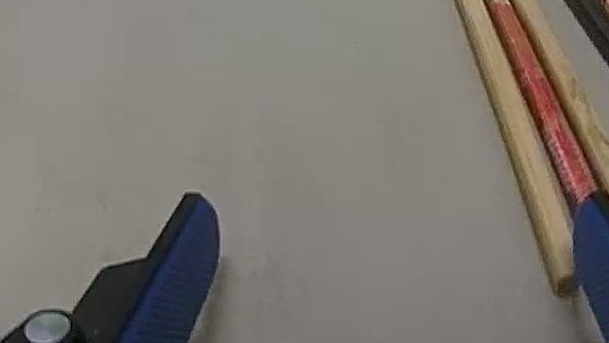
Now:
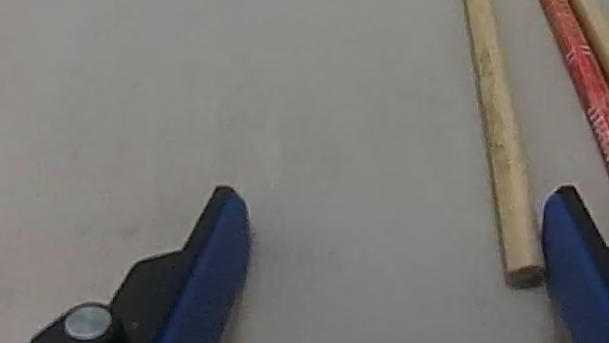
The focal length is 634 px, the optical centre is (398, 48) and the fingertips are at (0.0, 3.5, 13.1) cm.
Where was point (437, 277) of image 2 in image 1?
[421, 293]
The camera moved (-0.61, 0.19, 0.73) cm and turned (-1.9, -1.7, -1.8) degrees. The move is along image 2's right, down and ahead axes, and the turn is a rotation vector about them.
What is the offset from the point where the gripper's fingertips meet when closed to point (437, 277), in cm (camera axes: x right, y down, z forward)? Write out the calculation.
In image 1: (421, 293)
Lens distortion: too large to triangulate
Depth by eye: about 11.8 cm
Right of the camera: about 0.8 cm
Down from the camera: about 4.5 cm
Offset = (right, down, depth) - fingertips = (0.8, 4.5, 11.8) - (0.0, 3.5, 13.1) = (0.8, 1.0, -1.3) cm
Between the fingers? yes
